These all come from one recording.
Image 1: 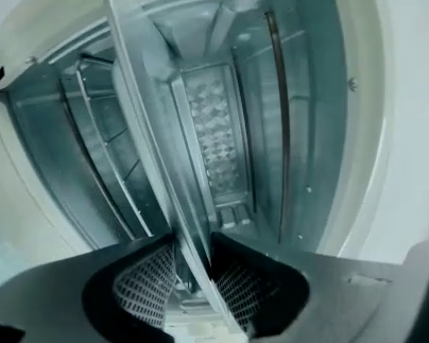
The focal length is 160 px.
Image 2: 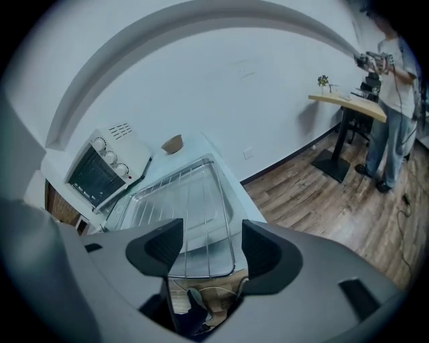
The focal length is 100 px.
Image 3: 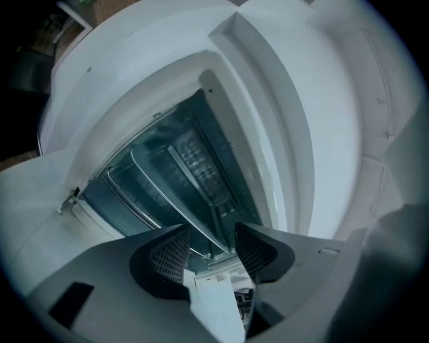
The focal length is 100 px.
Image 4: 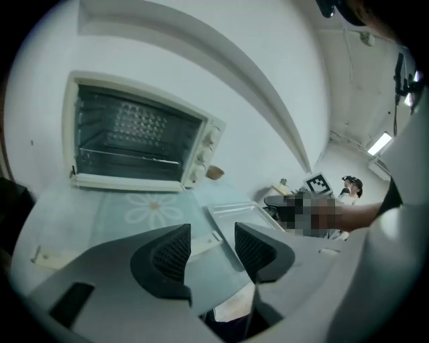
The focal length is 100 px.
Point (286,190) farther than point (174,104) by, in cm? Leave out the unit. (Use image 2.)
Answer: 29.9
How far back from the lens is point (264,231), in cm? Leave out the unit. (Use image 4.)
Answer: 7.1
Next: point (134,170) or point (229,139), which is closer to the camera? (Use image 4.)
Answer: point (134,170)
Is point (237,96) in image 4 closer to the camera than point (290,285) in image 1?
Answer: no
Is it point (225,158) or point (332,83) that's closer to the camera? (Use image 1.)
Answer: point (332,83)
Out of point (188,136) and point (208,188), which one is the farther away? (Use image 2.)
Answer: point (188,136)
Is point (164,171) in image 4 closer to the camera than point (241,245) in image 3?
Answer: no
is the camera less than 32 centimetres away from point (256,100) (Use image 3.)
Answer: no
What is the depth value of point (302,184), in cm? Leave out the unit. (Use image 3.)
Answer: 60.4
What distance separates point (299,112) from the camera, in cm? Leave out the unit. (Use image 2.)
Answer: 71.9
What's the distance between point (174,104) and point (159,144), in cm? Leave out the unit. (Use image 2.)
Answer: 28.6
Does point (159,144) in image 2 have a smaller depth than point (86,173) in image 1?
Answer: no
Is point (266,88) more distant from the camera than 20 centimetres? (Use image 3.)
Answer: yes
